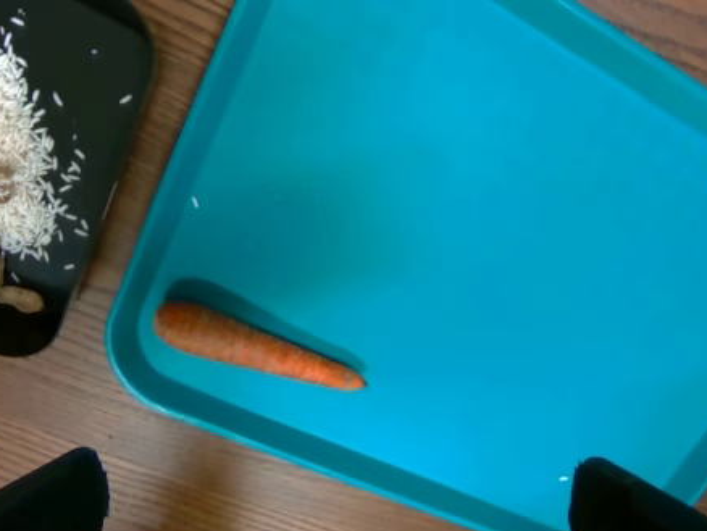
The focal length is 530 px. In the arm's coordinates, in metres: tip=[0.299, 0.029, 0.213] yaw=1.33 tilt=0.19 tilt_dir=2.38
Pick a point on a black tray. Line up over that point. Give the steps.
Black tray: at (75, 26)
Spot straight below the gripper: (303, 242)
Offset right in the image ~ -0.112 m
Offset up in the image ~ 0.111 m
Image right, in the arm's axes = (cos(yaw), sin(yaw)) = (cos(1.33), sin(1.33)) = (0.238, 0.971)
Image up, in the arm's axes = (-sin(yaw), cos(yaw)) = (-0.971, 0.238)
Move = offset right * image right + offset up * image up = -0.112 * (0.238, 0.971) + 0.111 * (-0.971, 0.238) = (-0.134, -0.082) m
Target = tip + move = (0.299, 0.029) + (-0.134, -0.082) = (0.165, -0.053) m
Distance to move = sqrt((-0.134)**2 + (-0.082)**2) = 0.157 m
Lined up to begin with (within 0.02 m)? 0.157 >= 0.02, so no
